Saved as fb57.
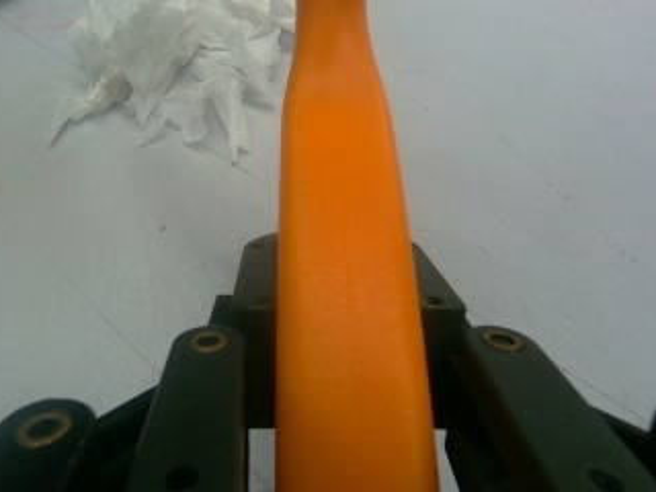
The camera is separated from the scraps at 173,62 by 0.238m.
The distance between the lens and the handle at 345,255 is 0.079m.
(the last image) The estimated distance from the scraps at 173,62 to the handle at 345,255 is 0.208m.
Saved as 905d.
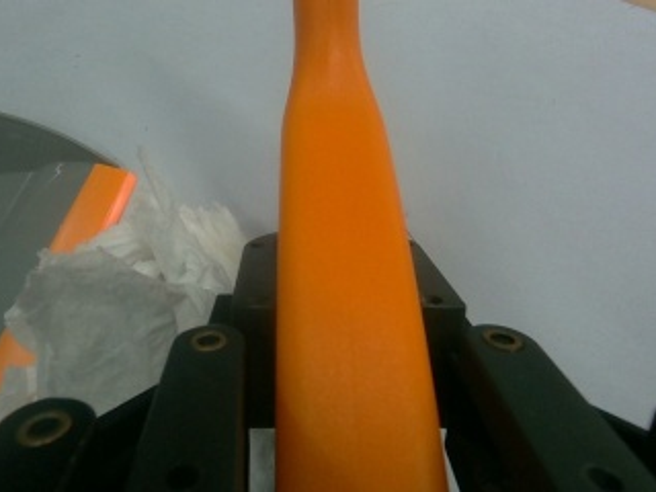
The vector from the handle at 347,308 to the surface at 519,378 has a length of 0.027m.
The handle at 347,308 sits 0.075m from the camera.
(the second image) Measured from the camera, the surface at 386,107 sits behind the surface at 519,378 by 0.132m.
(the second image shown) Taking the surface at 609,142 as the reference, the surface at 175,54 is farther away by 0.030m.
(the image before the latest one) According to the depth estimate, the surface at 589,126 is 0.219m from the camera.
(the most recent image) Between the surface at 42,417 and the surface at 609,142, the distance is 0.207m.
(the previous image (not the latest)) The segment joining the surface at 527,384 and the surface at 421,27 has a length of 0.250m.
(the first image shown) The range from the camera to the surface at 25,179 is 0.218m.
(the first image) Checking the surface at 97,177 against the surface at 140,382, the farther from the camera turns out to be the surface at 97,177.
